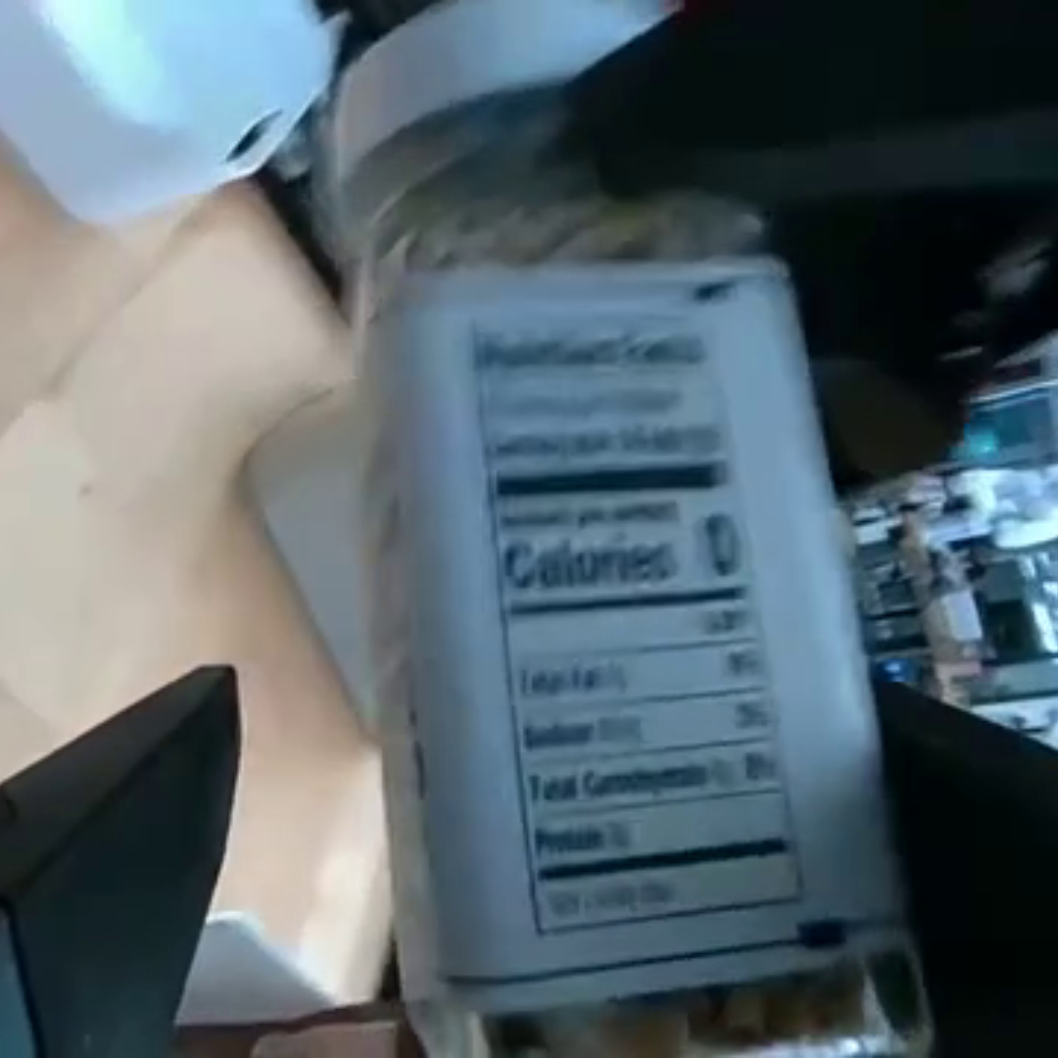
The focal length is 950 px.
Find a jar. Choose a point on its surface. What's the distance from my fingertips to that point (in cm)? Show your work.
Where the fingertips would meet: at (501, 695), depth ≈ 10.9 cm
Jar: at (650, 877), depth ≈ 8.0 cm
Forward = object depth - fingertip depth = 8.0 - 10.9 = -2.9 cm
Right of the fingertips ≈ 1.0 cm
Down from the fingertips ≈ 1.1 cm
Distance = sqrt(forward^2 + right^2 + down^2) = sqrt((-2.9)^2 + 1.0^2 + 1.1^2) = 3.3 cm
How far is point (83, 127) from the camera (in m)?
0.352
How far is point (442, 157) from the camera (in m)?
0.098
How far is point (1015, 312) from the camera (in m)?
0.144
